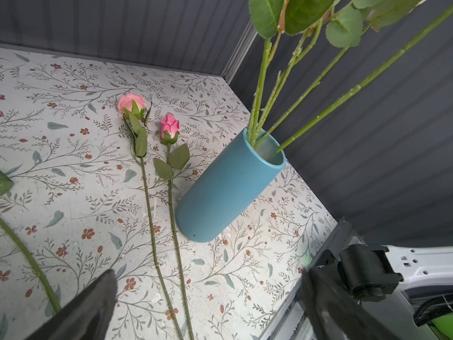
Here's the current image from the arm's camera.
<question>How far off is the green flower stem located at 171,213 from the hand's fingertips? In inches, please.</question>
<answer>Around 11.4 in.</answer>
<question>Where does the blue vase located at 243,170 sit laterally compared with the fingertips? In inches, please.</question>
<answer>1.7 in right.</answer>
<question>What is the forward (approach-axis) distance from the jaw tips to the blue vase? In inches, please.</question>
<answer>Around 6.1 in.</answer>
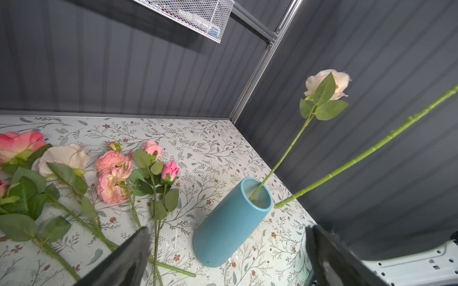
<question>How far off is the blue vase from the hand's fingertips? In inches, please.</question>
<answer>Around 8.2 in.</answer>
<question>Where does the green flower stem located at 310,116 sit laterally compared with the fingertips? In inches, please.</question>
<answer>6.4 in right.</answer>
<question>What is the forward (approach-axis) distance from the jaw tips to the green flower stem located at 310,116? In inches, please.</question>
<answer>Around 9.4 in.</answer>
